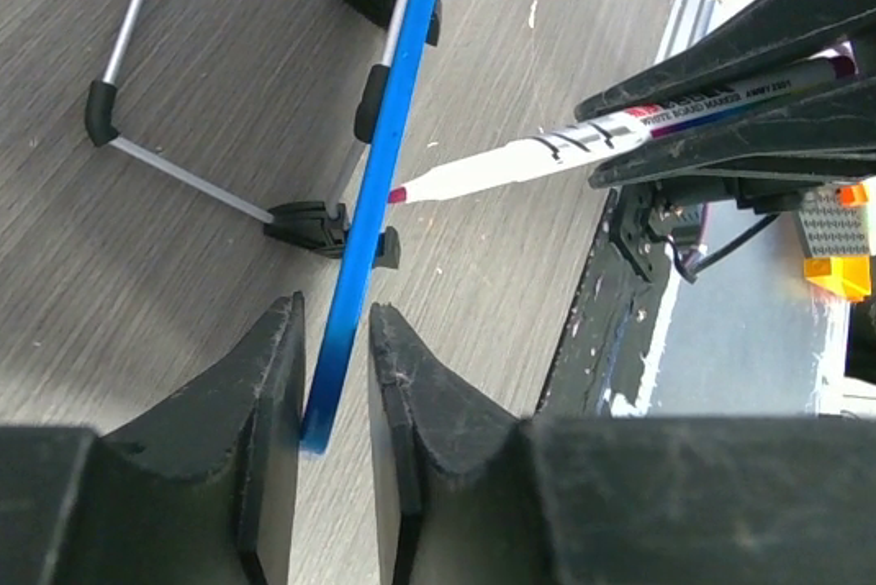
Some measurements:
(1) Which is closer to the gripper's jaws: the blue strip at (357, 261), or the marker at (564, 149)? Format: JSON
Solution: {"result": "blue strip"}
